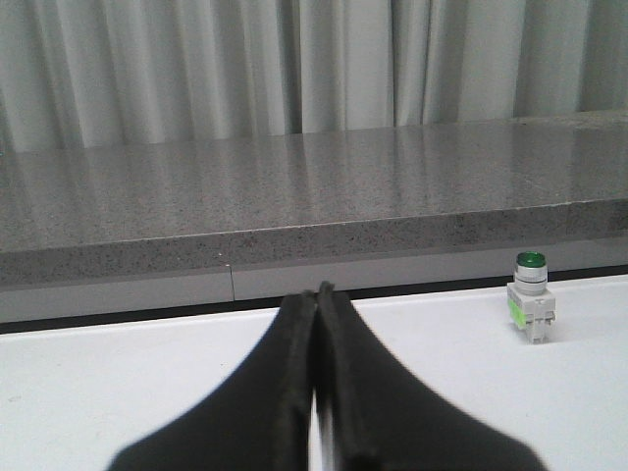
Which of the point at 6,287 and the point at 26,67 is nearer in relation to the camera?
the point at 6,287

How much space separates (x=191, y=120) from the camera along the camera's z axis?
1.144 meters

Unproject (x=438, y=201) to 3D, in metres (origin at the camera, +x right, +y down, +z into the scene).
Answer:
(0.144, -0.014, 0.562)

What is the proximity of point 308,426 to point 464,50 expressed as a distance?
1.186 meters

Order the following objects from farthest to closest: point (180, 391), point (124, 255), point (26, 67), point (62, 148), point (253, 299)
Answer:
1. point (62, 148)
2. point (26, 67)
3. point (253, 299)
4. point (124, 255)
5. point (180, 391)

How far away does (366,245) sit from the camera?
1.723 feet

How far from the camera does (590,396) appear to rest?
381 mm

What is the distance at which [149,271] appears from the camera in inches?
20.43

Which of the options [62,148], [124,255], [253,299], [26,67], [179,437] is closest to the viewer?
[179,437]

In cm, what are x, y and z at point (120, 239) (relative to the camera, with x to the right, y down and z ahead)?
(-20.5, 2.8, 50.9)

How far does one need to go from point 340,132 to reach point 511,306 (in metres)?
0.704

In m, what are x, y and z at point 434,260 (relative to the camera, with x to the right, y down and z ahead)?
(0.136, 0.053, 0.549)

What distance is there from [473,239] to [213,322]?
298 mm

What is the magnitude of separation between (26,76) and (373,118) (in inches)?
30.50

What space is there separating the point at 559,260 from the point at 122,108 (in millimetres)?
964

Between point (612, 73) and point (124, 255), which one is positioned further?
point (612, 73)

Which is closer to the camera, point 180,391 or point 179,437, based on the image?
point 179,437

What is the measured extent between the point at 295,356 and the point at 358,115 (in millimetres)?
1088

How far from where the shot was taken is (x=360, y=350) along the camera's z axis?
90 mm

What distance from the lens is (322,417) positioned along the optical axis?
9.9 centimetres

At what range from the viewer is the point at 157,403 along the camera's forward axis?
1.331 feet

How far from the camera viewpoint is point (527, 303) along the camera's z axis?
0.436 m

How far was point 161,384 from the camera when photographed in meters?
0.429
